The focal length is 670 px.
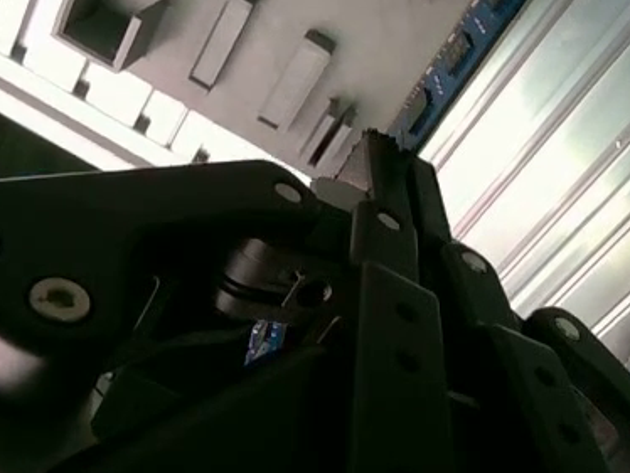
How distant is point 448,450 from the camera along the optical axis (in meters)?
0.076

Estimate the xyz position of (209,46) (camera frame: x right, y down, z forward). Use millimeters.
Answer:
(-55, -101, 354)

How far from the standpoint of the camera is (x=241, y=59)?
36.4 centimetres

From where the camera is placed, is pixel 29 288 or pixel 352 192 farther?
pixel 352 192

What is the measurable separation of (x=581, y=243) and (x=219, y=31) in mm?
247

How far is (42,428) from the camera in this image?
7.4 cm

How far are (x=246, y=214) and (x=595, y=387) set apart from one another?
0.217ft

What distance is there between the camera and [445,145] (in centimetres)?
38.2

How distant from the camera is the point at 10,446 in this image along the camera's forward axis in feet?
0.233

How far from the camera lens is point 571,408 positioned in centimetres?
9.2

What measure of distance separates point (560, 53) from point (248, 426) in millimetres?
328

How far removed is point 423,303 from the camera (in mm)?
101

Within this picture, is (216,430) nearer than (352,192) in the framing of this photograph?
Yes

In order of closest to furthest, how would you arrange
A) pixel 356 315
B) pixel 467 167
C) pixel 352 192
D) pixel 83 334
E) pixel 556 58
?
pixel 83 334
pixel 356 315
pixel 352 192
pixel 556 58
pixel 467 167

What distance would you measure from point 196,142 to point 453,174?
15.4 cm

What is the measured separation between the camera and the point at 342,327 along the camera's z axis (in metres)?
0.095

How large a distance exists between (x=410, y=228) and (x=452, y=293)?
1.6cm

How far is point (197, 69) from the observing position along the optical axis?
36.2 cm

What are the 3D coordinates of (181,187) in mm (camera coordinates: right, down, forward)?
(-21, -8, 104)

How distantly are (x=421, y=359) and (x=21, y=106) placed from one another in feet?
1.240

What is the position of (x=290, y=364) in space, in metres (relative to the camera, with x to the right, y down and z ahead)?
(-0.003, 0.017, 0.088)

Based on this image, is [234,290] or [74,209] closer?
[74,209]

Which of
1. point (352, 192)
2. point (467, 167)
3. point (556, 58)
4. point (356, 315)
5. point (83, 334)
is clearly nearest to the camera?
point (83, 334)
